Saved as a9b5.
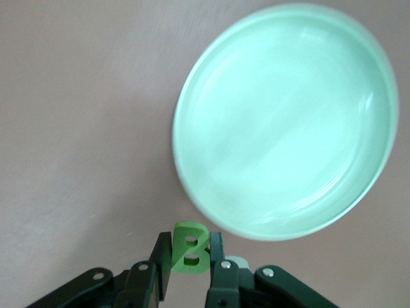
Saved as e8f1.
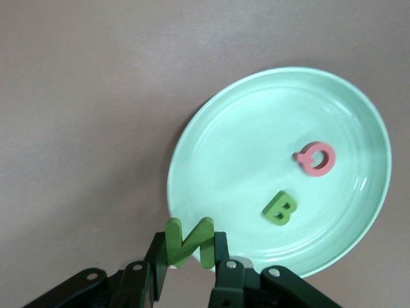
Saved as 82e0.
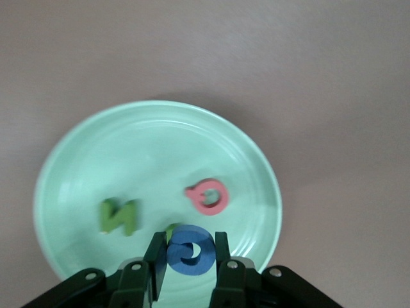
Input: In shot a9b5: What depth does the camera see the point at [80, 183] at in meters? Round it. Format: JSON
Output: {"result_m": 0.23}
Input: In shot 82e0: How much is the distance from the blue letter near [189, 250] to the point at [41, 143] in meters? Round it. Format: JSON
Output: {"result_m": 0.16}
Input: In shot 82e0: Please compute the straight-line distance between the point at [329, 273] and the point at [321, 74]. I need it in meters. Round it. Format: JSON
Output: {"result_m": 0.20}
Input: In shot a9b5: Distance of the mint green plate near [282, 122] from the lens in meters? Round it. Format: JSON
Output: {"result_m": 0.23}
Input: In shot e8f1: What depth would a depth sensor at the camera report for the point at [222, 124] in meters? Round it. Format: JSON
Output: {"result_m": 0.21}
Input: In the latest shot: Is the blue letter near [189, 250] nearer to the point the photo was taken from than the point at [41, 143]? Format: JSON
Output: {"result": true}
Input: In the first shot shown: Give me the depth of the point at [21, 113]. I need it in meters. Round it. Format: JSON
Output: {"result_m": 0.21}
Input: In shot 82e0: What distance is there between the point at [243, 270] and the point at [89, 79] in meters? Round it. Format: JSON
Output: {"result_m": 0.18}
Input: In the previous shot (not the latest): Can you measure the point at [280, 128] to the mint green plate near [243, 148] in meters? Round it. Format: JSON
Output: {"result_m": 0.04}
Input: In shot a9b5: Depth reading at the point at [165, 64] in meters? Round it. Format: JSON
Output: {"result_m": 0.21}
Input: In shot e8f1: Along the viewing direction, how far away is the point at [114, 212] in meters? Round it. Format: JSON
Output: {"result_m": 0.23}
